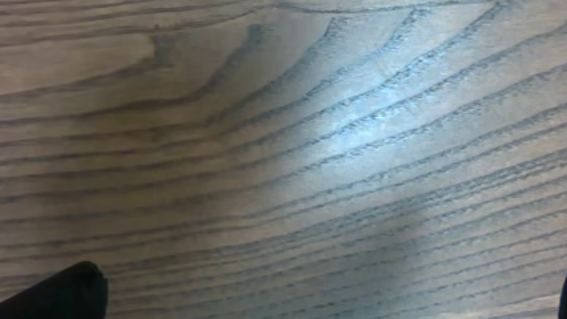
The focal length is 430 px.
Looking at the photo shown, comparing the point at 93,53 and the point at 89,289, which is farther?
the point at 93,53

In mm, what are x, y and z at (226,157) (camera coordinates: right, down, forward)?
(-21, -1, 164)

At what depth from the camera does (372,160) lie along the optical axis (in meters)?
0.16

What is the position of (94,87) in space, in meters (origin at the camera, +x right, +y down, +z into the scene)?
(-0.068, -0.026, 0.162)

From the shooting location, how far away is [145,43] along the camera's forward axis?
6.31 inches

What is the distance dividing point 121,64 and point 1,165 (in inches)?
2.21

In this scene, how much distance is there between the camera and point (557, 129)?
0.16m

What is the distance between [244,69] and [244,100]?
0.037 feet

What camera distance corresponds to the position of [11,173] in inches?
6.51

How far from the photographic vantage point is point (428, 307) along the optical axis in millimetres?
168

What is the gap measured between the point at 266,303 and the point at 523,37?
14.3 centimetres

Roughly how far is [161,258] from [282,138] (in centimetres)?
6.3

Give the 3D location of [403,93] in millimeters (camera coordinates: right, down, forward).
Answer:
(46, -25, 160)

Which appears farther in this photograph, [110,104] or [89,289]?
[110,104]

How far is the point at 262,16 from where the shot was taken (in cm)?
15.8

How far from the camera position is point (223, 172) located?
16.4cm

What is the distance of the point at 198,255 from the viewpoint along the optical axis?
0.17m

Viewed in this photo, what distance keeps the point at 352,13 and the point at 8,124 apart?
0.13 m

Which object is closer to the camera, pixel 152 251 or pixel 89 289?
pixel 89 289

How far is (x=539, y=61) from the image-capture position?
0.16m

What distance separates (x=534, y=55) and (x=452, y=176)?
58 mm
